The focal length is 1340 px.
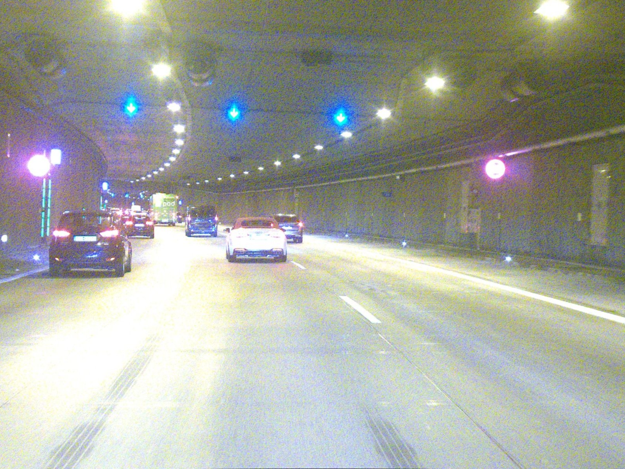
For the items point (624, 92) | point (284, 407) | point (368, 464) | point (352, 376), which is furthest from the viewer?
point (624, 92)

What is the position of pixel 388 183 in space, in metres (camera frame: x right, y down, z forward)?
(4.34, -2.91, 76.16)

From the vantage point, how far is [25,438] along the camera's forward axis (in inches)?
352

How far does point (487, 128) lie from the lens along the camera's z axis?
49826 mm

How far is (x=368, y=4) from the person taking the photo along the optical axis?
73.3ft

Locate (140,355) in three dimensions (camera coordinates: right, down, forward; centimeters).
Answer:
(-184, 128, 1431)

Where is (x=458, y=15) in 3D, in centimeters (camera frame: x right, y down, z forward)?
(251, -376, 2307)

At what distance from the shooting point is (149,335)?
16.5 meters

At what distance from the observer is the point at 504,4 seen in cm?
2167

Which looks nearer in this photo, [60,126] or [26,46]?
[26,46]

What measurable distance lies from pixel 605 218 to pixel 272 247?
397 inches

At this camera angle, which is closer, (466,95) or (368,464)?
(368,464)

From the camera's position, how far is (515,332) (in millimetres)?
17586

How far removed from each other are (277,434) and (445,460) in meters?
1.42

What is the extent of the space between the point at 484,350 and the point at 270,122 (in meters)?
37.4

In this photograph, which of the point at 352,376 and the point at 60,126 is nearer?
the point at 352,376

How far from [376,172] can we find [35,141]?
3809 cm

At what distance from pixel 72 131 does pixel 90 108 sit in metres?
5.07

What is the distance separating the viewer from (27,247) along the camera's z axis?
42.7 m

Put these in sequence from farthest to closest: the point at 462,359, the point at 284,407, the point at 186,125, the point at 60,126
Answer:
the point at 186,125
the point at 60,126
the point at 462,359
the point at 284,407

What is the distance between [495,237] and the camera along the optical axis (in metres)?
48.9

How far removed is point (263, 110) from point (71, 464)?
3828 centimetres

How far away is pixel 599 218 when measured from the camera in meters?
35.6
